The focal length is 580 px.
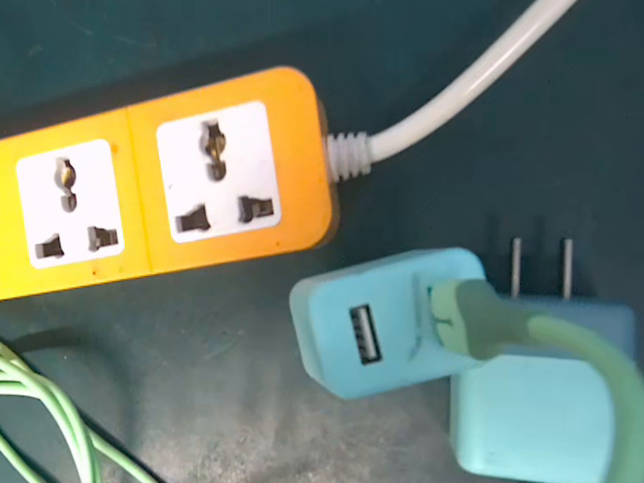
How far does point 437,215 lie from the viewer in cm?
19.8

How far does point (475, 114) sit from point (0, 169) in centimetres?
15.4

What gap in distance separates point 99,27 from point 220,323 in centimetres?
11.1

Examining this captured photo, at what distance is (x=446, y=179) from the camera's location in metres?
0.198

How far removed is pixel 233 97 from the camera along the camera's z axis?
0.172 meters

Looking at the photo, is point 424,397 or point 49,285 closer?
point 49,285

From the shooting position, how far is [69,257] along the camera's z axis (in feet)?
0.569

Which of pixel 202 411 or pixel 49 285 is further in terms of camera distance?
pixel 202 411

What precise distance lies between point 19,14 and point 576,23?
7.48 inches

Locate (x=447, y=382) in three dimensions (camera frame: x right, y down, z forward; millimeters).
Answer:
(38, 43, 197)

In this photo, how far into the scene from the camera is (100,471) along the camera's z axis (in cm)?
20.3

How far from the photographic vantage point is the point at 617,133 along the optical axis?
0.195 metres

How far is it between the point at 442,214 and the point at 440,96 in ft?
0.113

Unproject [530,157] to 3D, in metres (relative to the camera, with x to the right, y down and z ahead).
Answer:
(0.060, -0.023, 0.197)

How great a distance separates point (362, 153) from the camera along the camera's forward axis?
18.4 cm

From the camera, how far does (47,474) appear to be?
0.205m

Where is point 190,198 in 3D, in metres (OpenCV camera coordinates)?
(-0.041, -0.012, 0.172)

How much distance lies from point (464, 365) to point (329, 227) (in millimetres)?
50

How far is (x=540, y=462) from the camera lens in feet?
0.544

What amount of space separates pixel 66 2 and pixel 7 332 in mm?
121
